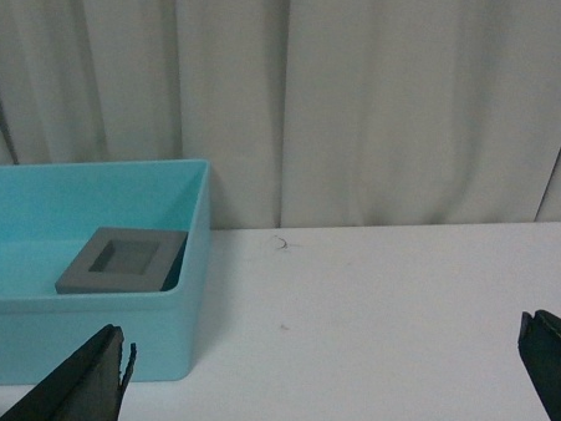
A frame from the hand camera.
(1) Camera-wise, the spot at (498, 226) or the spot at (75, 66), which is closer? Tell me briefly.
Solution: The spot at (75, 66), I think.
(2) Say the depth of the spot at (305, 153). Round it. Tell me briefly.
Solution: Depth: 56cm.
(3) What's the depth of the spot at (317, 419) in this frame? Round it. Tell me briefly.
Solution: Depth: 39cm.
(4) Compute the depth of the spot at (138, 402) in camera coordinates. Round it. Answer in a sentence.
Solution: The camera is 40cm from the spot at (138, 402).
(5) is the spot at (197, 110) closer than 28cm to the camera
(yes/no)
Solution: No.
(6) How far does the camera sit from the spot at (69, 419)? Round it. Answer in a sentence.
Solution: The camera is 8cm from the spot at (69, 419).
